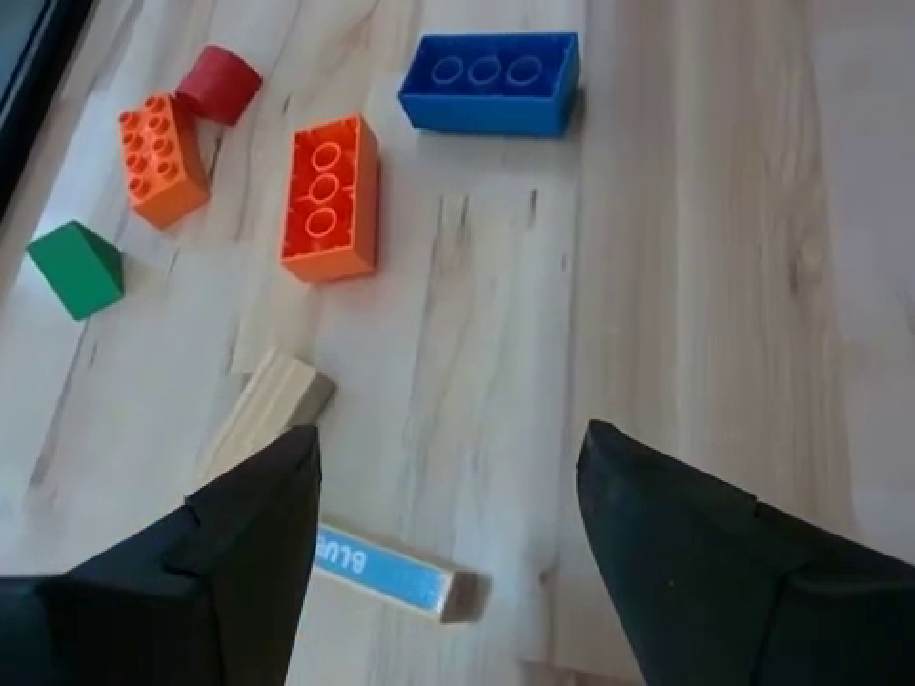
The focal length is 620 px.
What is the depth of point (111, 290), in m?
0.295
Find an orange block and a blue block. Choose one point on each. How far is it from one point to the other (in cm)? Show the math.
Orange block: pixel (330, 237), depth ≈ 23.7 cm
Blue block: pixel (490, 82), depth ≈ 23.5 cm
Difference in the image plane ≈ 8.5 cm
Depth difference = 23.7 − 23.5 = 0.2 cm
Distance = √(difference in the image plane² + depth difference²) = √(8.5² + 0.2²) = 8.5 cm
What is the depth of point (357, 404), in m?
0.229
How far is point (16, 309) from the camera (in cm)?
32.4
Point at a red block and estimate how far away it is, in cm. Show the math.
Pixel: (220, 86)
Opposite edges: (190, 68), (246, 105)
Size in pixels = √((246 − 190)² + (105 − 68)²) = 67 px
Real size ≈ 3.2 cm
Distance = focal length × real size ÷ size in pixels = 620 × 3.2 ÷ 67 = 29.6 cm
